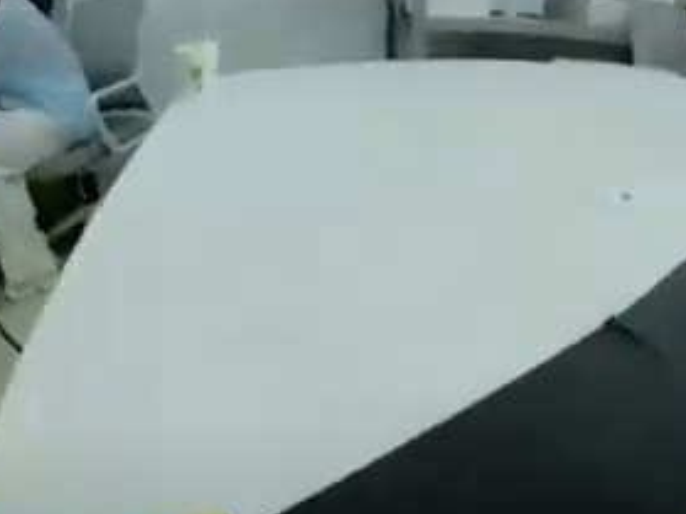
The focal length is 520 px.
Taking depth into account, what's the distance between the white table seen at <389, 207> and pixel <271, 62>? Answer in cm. 224.8 centimeters
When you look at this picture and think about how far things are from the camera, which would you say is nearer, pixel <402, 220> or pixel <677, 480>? Pixel <677, 480>
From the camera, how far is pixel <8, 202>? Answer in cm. 155.2 centimeters
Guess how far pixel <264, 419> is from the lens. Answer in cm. 24.5 centimeters
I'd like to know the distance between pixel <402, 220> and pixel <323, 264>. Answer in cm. 8.2 centimeters
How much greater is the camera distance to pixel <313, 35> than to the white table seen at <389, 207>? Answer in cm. 197.6 centimeters
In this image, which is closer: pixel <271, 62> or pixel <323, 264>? Pixel <323, 264>
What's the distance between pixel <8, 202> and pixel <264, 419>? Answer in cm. 176.0 centimeters
